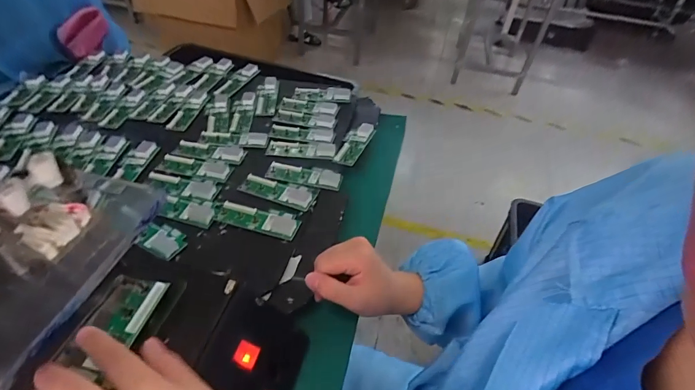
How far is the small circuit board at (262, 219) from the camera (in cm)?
45.3
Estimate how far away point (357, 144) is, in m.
0.56
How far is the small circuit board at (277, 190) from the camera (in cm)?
48.5
